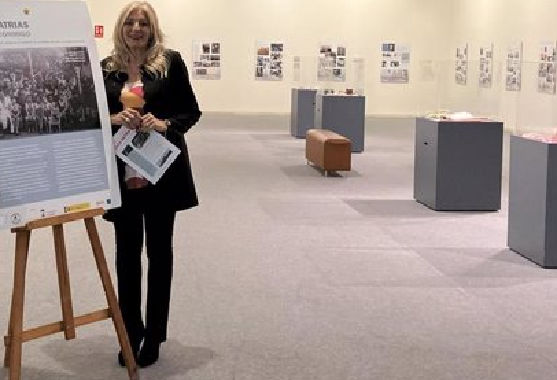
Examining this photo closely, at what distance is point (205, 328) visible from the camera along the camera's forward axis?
5.90m

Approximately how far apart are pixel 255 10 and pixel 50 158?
24357 mm

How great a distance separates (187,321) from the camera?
604cm

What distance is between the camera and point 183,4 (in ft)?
91.1

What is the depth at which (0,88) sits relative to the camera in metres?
4.21

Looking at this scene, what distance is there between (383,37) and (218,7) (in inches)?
193

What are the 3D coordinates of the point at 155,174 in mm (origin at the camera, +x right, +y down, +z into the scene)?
(-599, -74, 4811)

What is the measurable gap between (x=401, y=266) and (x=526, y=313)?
1491 mm

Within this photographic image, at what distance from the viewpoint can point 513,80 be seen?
2134 cm

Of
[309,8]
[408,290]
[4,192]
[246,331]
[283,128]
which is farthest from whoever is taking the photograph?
[309,8]

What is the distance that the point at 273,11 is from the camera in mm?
28260

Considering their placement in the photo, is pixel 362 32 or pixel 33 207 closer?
pixel 33 207

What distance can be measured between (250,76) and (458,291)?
21655mm

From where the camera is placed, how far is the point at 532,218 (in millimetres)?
8090

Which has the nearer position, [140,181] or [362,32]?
[140,181]

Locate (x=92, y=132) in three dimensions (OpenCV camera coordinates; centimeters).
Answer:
(-86, -27, 455)

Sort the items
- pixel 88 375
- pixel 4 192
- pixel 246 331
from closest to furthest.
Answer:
pixel 4 192
pixel 88 375
pixel 246 331

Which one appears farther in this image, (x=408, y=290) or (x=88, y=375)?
(x=408, y=290)

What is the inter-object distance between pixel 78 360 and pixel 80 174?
125cm

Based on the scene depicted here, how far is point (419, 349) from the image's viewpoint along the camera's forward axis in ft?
18.5

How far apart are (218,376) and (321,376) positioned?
1.73 ft

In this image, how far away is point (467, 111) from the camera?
11.1m

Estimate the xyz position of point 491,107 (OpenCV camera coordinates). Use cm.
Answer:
(232, -90, 1094)
